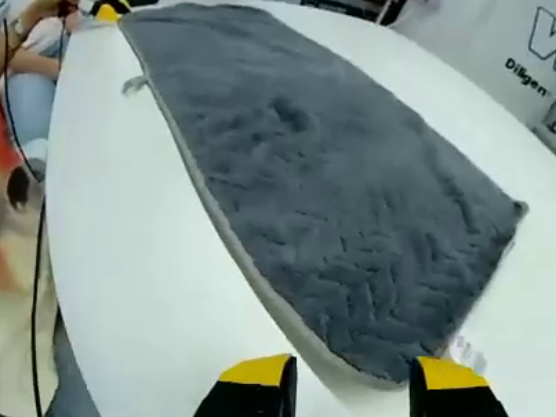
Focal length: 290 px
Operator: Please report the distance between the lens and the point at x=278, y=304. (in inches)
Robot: 6.1
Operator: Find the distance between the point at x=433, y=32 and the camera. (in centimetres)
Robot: 212.0
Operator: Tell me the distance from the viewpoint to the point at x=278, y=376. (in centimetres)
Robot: 8.5
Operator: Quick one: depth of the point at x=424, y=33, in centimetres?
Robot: 219.5
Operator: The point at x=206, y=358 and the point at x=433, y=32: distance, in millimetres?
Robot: 3026
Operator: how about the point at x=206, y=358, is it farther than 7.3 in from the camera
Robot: No
